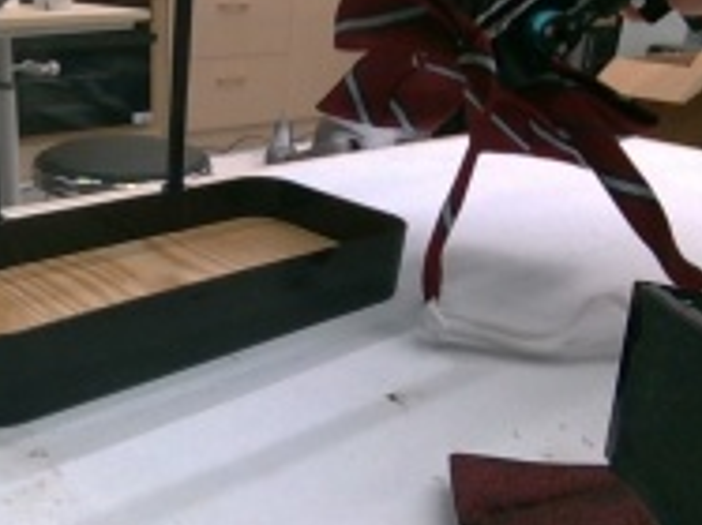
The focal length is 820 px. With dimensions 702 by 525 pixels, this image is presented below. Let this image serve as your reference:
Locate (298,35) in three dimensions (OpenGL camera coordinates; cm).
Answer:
(-22.3, 91.8, -333.7)

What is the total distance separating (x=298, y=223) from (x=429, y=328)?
0.329 feet

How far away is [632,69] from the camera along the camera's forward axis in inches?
93.24

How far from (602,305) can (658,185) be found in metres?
0.24

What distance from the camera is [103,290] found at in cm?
30.5

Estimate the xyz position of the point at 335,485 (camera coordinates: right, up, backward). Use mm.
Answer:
(-5, -61, -222)

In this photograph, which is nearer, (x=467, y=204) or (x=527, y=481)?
(x=527, y=481)

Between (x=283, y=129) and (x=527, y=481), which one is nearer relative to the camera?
(x=527, y=481)

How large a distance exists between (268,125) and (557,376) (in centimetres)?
316.4

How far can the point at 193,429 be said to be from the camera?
239 millimetres

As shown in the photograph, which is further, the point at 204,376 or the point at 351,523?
the point at 204,376

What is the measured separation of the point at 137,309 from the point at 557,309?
18.5cm

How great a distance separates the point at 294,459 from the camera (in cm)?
23.1

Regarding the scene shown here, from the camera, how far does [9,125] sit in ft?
6.21

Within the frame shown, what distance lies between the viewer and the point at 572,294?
372mm

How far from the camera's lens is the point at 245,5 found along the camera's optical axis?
307.5 centimetres

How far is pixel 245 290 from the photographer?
0.28 meters

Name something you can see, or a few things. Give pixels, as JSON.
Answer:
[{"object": "red striped bow tie", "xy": [433, 61]}]
